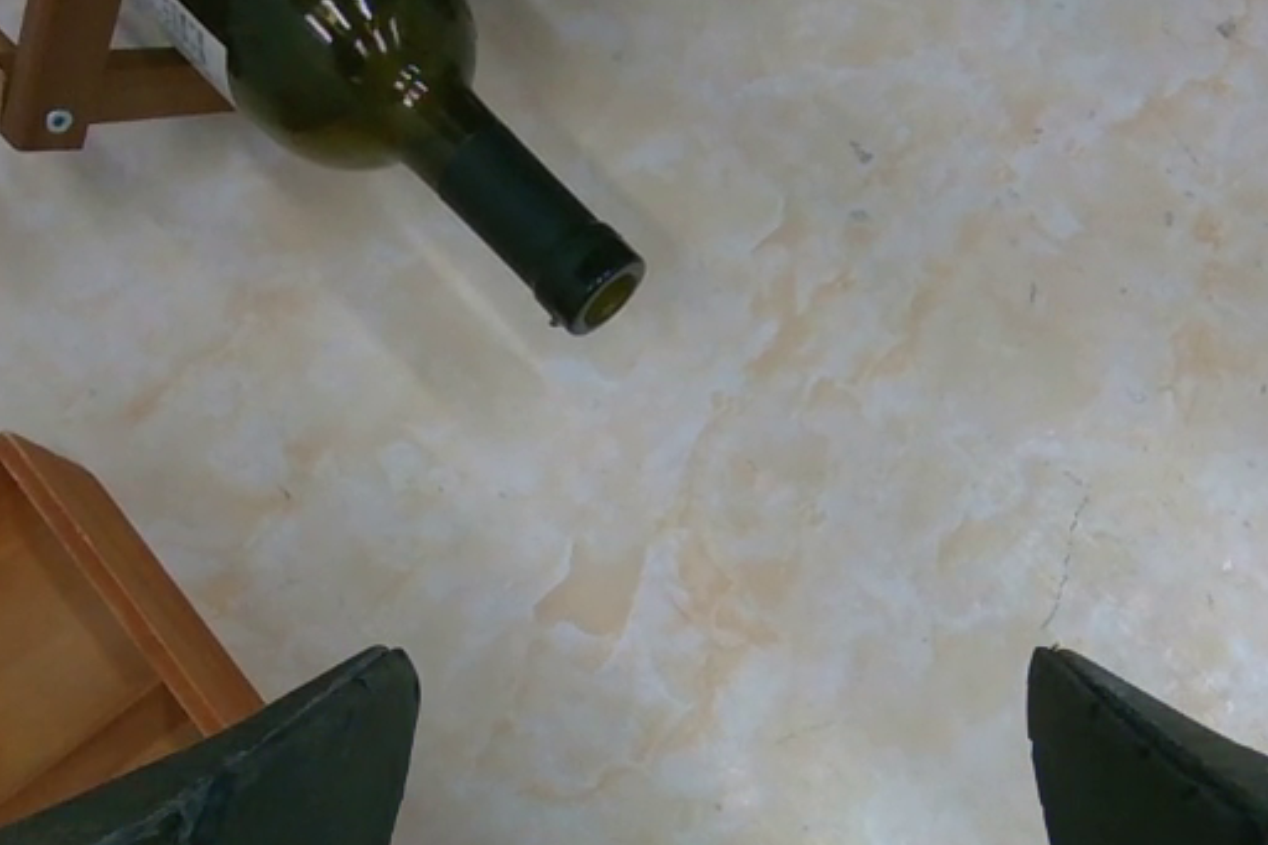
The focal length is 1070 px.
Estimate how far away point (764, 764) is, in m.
0.35
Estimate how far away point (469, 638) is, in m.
0.36
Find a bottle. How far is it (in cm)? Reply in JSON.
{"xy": [323, 30], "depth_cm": 28.6}
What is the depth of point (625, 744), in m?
0.35
